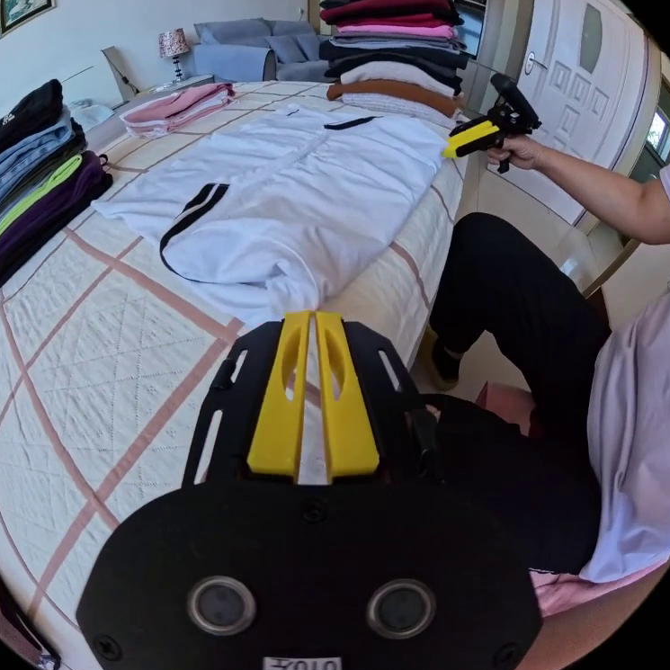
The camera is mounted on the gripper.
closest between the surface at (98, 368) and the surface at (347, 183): the surface at (98, 368)
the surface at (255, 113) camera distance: 452 mm
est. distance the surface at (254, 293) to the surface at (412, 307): 164 mm
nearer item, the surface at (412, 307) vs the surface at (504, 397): the surface at (412, 307)
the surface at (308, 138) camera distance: 369 mm
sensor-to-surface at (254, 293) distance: 197 mm
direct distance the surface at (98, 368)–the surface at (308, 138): 471 mm
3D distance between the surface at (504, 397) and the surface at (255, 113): 875 mm
